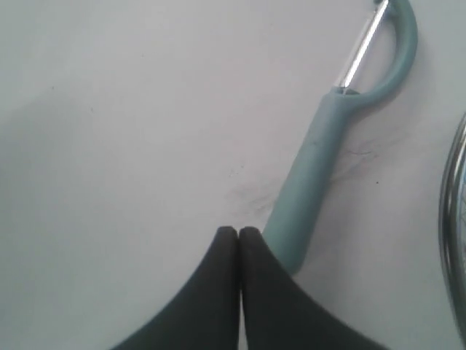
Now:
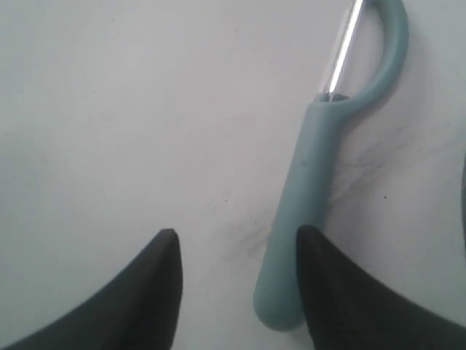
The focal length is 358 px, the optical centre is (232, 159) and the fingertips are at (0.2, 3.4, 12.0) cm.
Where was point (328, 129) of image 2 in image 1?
[338, 117]
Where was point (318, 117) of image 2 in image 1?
[332, 106]
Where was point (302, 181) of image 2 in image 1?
[311, 157]
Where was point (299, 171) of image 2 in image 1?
[310, 148]
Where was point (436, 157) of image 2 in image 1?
[425, 155]
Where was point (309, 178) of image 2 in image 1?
[317, 155]
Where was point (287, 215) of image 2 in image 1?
[294, 183]
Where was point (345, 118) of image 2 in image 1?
[354, 110]
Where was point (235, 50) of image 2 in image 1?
[267, 39]
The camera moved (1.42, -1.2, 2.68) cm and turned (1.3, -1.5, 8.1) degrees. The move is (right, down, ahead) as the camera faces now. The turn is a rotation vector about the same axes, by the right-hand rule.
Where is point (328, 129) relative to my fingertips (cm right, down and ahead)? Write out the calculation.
Same point in image 1: (338, 117)
Lens distortion: small
Without the rotation = (338, 117) rotated by (-1.3, 1.5, -8.1) degrees = (341, 110)
Disparity in y = 110 - 129 = -19 px
Pixels from centre = 110 - 159 = -49 px
Depth = (focal length * move down - pixels from centre * move ahead) / disparity = (358 * (-1.2) - (-49) * 2.68) / (-19) = (-429.6 - (-131.32)) / (-19) = -298.28 / (-19) = 15.7 cm
Right of the camera = (x - centre x) * depth / focal length = (328 - 232) * 15.7 / 358 = 4.2 cm
Down from the camera = (y - centre y) * depth / focal length = (129 - 159) * 15.7 / 358 = -1.3 cm
Offset = (right, down, depth) - fingertips = (4.2, -1.3, 15.7) - (0.2, 3.4, 12.0) = (4.0, -4.7, 3.7) cm
Would the fingertips close on that exact spot? no
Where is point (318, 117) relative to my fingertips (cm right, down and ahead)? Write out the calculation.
Same point in image 1: (332, 106)
Lens distortion: small
Without the rotation = (332, 106) rotated by (-1.3, 1.5, -8.1) degrees = (334, 100)
Disparity in y = 100 - 117 = -17 px
Pixels from centre = 100 - 159 = -59 px
Depth = (focal length * move down - pixels from centre * move ahead) / disparity = (358 * (-1.2) - (-59) * 2.68) / (-17) = (-429.6 - (-158.12)) / (-17) = -271.48 / (-17) = 16.0 cm
Right of the camera = (x - centre x) * depth / focal length = (318 - 232) * 16.0 / 358 = 3.8 cm
Down from the camera = (y - centre y) * depth / focal length = (117 - 159) * 16.0 / 358 = -1.9 cm
Offset = (right, down, depth) - fingertips = (3.8, -1.9, 16.0) - (0.2, 3.4, 12.0) = (3.6, -5.3, 4.0) cm
Would the fingertips close on that exact spot? no
